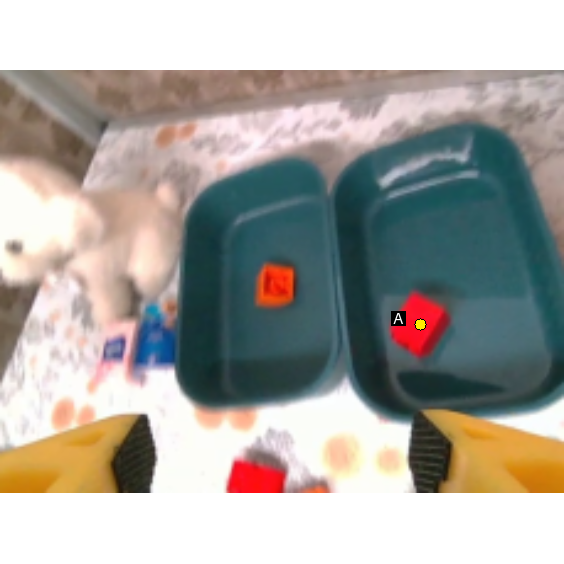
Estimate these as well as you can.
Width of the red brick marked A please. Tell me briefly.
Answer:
The physical width of the red brick marked A comes out to 4.0 cm.
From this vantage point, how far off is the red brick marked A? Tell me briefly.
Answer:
The red brick marked A appears at a camera distance of 38.8 cm.
